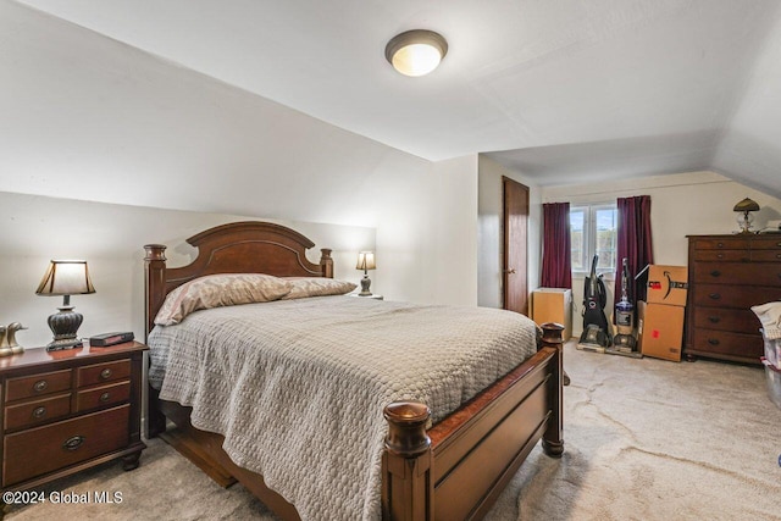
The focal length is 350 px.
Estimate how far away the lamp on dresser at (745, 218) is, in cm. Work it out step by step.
Edges: (746, 197), (746, 232)
Real span ≈ 36.6 cm
Span in pixels = 232 - 197 = 35 px
Distance from the camera = focal length · real span / span in pixels = 350 · 36.6 / 35 = 366.0 cm
